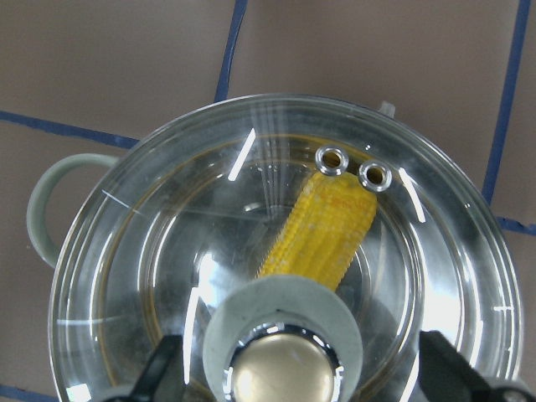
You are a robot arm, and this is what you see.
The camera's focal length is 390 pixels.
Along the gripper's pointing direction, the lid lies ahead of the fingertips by 117 millimetres.
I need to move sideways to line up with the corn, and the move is 25 millimetres to the right.
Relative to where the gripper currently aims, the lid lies 80 millimetres to the left and 21 millimetres up.
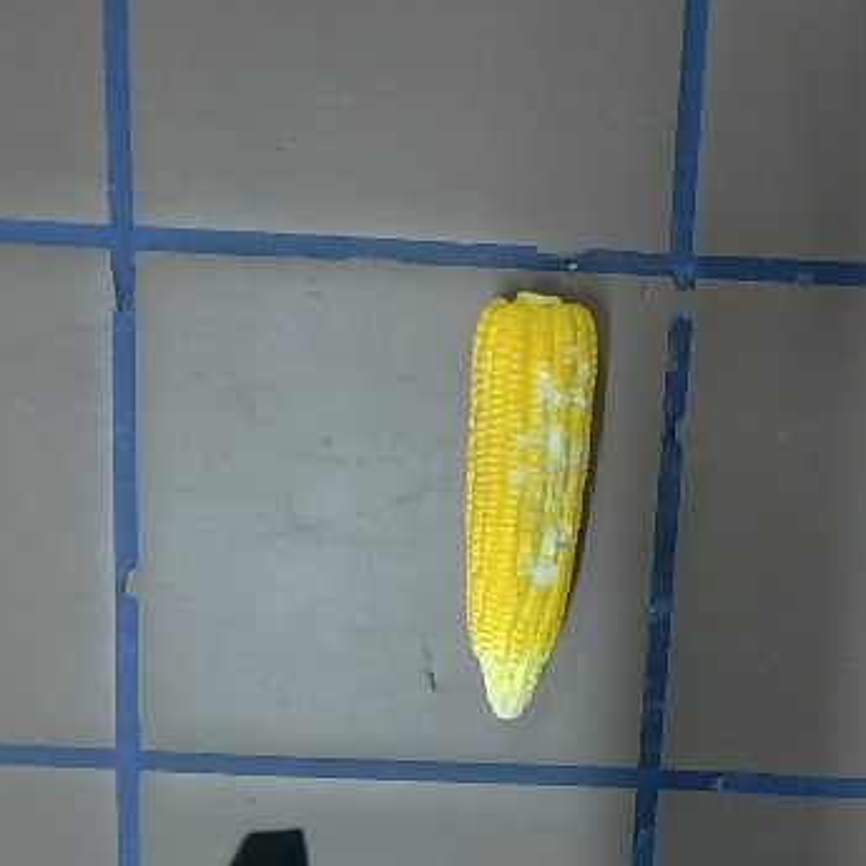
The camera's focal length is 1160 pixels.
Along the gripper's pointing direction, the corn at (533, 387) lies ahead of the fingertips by 309 millimetres.
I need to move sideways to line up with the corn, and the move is 27 millimetres to the left.
